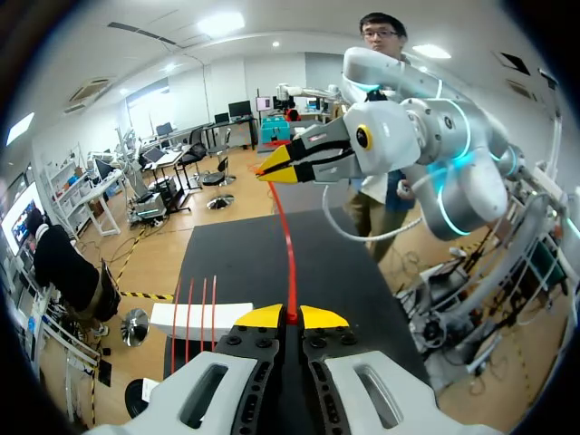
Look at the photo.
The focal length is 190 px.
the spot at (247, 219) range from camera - 33 in.
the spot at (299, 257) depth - 26 in.
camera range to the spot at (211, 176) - 89 in.
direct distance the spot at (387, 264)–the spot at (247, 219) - 54 in.
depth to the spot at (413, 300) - 41 in.
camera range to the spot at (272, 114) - 158 in.
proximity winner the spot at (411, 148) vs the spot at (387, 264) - The spot at (411, 148).
